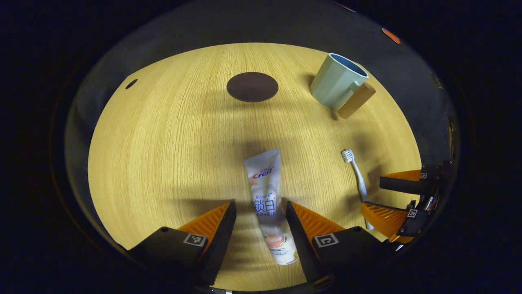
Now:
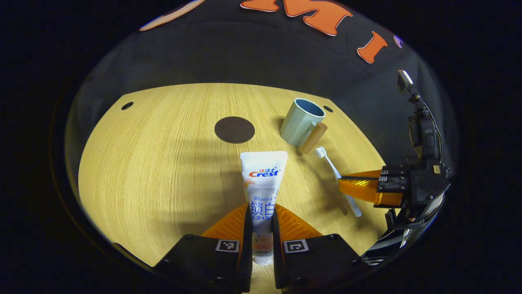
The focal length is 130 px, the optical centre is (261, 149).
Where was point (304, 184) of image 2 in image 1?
[339, 159]
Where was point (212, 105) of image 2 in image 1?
[224, 63]
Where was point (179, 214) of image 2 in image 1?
[183, 194]
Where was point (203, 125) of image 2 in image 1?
[213, 84]
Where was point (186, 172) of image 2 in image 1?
[190, 143]
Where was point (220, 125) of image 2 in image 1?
[234, 82]
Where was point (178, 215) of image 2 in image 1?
[182, 198]
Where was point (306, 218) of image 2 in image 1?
[337, 204]
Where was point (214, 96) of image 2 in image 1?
[227, 55]
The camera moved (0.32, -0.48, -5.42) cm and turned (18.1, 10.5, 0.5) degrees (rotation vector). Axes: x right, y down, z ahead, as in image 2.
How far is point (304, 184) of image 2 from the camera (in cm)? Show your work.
Match in image 1: (339, 159)
Lens distortion: too large to triangulate
Estimated depth ≈ 21.8 cm
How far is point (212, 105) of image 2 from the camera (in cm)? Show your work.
Match in image 1: (224, 63)
Lens distortion: too large to triangulate
Estimated depth ≈ 31.0 cm
